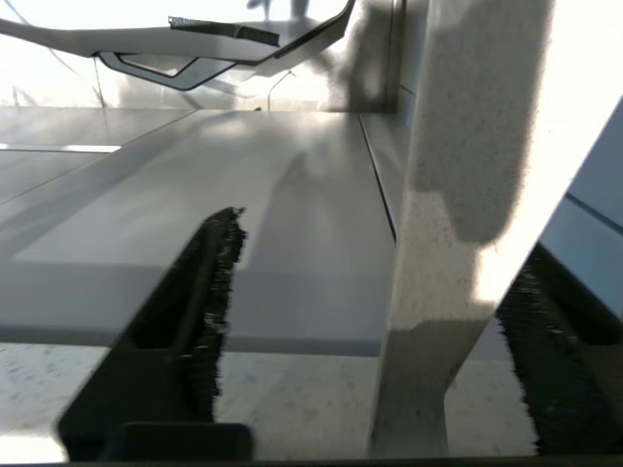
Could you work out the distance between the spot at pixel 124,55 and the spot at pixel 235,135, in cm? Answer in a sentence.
Between the spot at pixel 124,55 and the spot at pixel 235,135, the distance is 23.7 cm.
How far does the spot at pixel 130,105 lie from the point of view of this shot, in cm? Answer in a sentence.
From the viewpoint of this photo, the spot at pixel 130,105 is 87.1 cm away.
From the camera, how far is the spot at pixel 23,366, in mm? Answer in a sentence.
The spot at pixel 23,366 sits 141 mm from the camera.
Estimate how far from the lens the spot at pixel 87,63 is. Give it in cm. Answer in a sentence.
The spot at pixel 87,63 is at a depth of 85.3 cm.
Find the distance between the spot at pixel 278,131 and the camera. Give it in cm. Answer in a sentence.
The distance between the lens and the spot at pixel 278,131 is 64.3 cm.
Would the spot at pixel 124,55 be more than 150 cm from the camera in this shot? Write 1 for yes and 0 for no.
0
